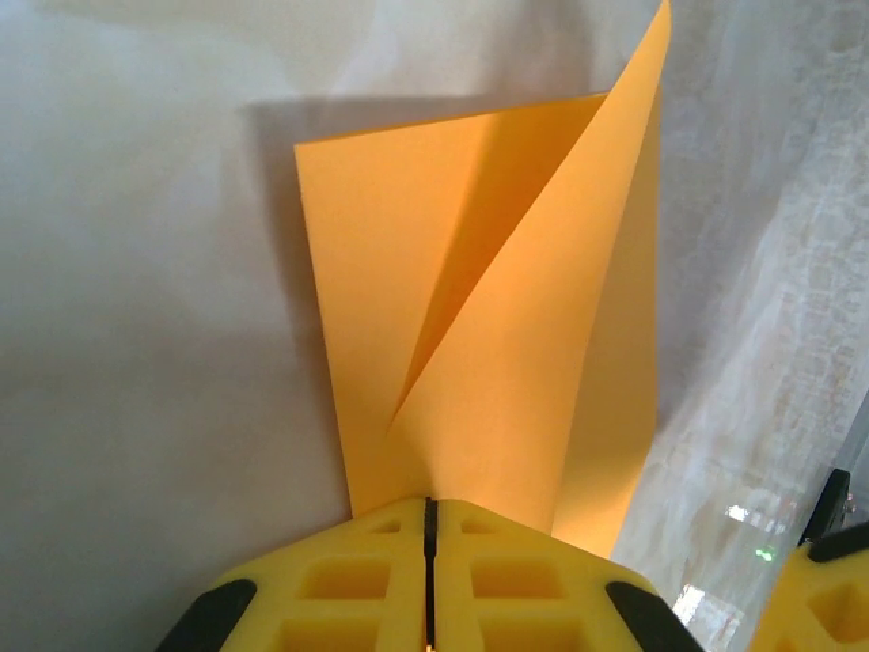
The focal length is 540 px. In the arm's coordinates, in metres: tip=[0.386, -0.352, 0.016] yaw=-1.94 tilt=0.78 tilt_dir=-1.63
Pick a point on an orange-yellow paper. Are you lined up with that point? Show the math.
Orange-yellow paper: pixel (484, 243)
Spot straight below the gripper: (421, 520)
Error right in the image ≈ 0.010 m
Error up in the image ≈ 0.048 m
Image right, in the arm's axes = (cos(yaw), sin(yaw)) = (cos(-1.94), sin(-1.94)) = (-0.361, -0.933)
Image up, in the arm's axes = (-sin(yaw), cos(yaw)) = (0.933, -0.361)
Move = error right * image right + error up * image up = 0.010 * (-0.361, -0.933) + 0.048 * (0.933, -0.361) = (0.041, -0.027) m
Goal = tip + move = (0.386, -0.352) + (0.041, -0.027) = (0.427, -0.379) m
Distance to move = sqrt(0.041^2 + (-0.027)^2) = 0.049 m
Lined up (within 0.02 m)? 0.049 >= 0.02, so no
